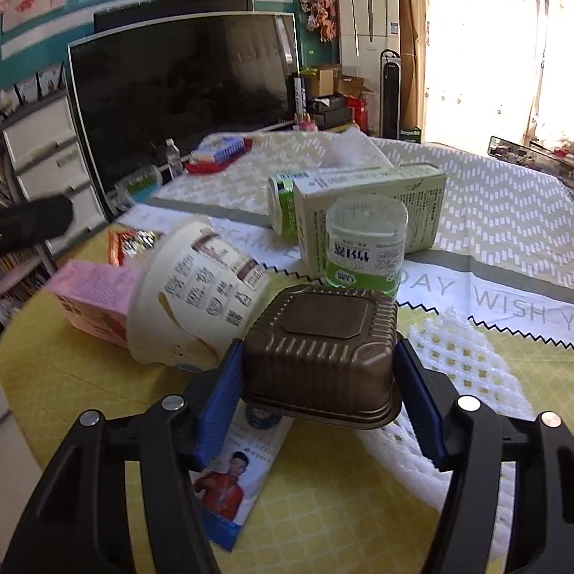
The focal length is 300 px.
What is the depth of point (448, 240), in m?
0.26
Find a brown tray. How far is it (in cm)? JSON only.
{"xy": [320, 345], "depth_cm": 10.3}
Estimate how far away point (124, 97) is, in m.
1.03
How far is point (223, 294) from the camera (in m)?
0.13
